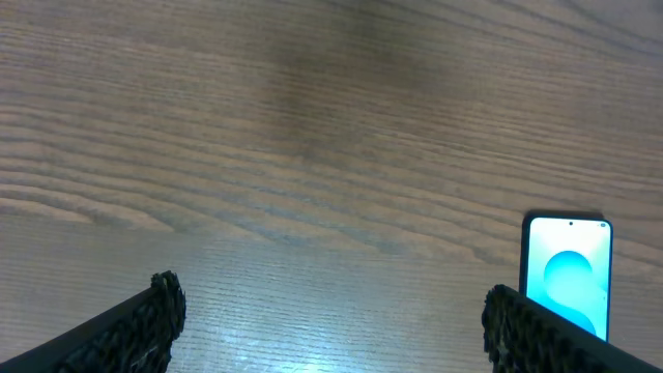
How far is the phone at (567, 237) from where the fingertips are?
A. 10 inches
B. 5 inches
A
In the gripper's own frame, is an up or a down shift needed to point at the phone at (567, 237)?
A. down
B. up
A
